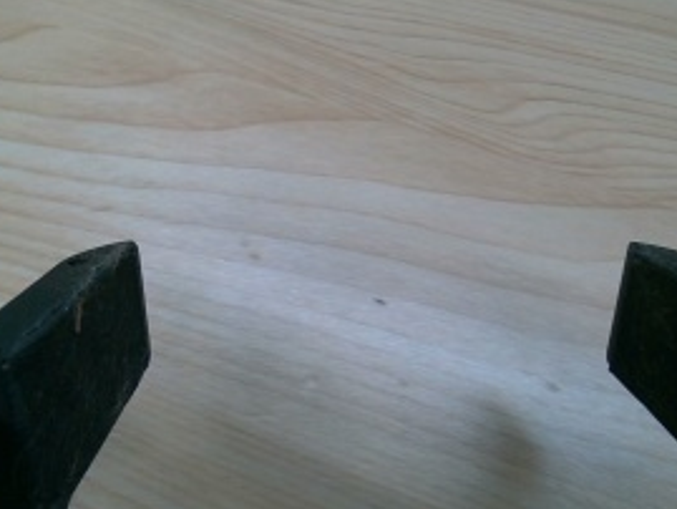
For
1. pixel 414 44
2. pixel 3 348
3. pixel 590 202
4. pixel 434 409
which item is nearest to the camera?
pixel 3 348

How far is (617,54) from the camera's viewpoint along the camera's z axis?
0.176 metres

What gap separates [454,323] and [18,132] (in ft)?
0.420

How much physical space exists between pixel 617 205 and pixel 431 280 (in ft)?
0.188

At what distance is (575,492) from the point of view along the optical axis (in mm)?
110

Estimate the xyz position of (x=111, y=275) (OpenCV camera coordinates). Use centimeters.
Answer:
(-3.5, 0.3, 8.3)

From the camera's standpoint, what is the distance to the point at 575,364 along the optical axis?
0.123 meters

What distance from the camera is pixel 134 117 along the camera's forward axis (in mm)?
154

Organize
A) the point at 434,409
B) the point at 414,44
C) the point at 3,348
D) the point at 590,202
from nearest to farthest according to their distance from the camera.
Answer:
the point at 3,348, the point at 434,409, the point at 590,202, the point at 414,44

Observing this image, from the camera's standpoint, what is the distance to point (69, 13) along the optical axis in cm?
17.5

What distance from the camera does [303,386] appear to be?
0.388 feet

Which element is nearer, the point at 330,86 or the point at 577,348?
the point at 577,348

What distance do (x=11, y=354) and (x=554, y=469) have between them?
101 millimetres

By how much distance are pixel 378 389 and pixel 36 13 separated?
0.528ft

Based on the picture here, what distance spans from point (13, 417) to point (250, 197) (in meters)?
0.089

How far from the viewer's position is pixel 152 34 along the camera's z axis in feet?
0.563

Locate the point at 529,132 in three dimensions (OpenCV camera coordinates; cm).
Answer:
(5.5, -3.5, 15.7)

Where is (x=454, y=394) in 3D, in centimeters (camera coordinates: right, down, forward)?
(2.5, 3.0, 11.9)

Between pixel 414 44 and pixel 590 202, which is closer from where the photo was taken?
pixel 590 202

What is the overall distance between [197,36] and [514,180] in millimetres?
107

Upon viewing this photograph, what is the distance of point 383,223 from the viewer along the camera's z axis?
140mm

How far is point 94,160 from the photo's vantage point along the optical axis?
146 mm

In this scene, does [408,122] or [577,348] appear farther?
[408,122]
